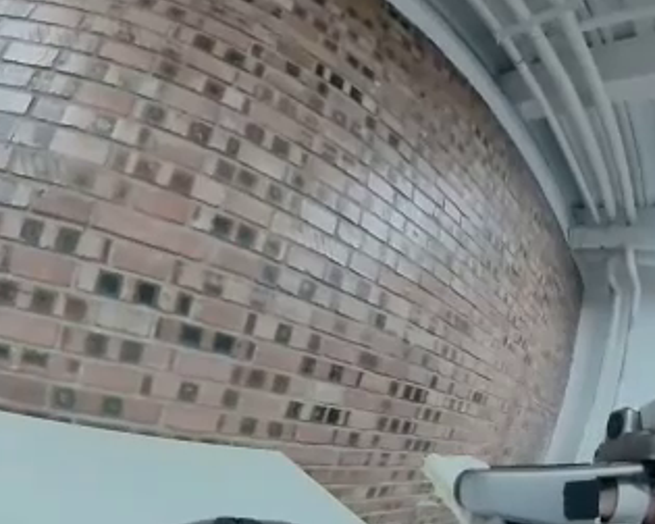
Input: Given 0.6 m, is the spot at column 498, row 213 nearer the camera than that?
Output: No.
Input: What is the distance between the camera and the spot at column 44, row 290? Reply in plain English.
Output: The depth is 0.421 m.
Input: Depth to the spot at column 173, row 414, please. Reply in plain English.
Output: Close to 0.540 m.
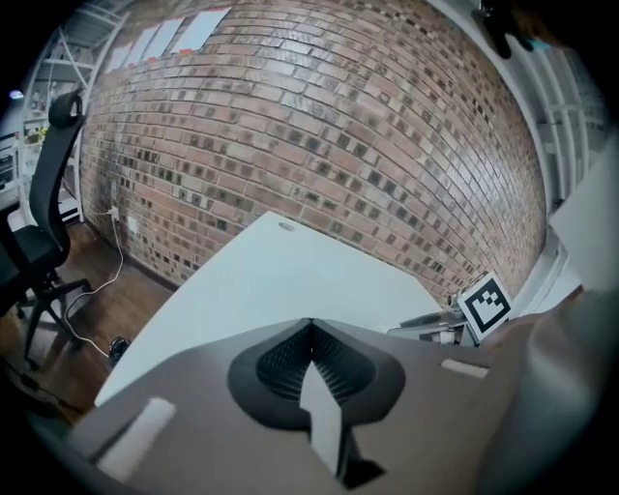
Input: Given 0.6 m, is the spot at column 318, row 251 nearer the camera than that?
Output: Yes.
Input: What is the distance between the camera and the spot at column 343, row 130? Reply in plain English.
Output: The depth is 0.427 m.
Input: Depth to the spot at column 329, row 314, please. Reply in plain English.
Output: Close to 0.225 m.
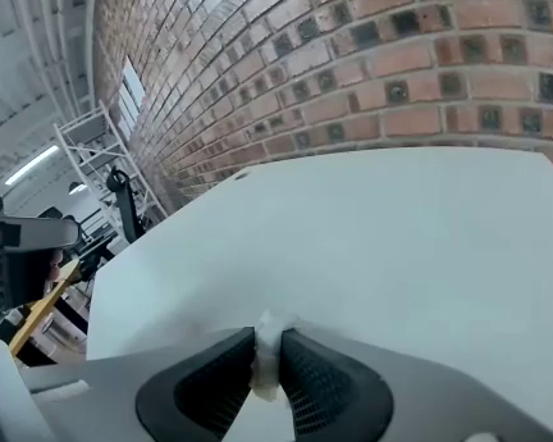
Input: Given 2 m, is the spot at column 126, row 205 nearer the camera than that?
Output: Yes.
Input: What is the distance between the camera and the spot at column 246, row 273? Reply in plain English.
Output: The depth is 0.201 m.
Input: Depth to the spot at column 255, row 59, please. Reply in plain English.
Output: Close to 0.434 m.
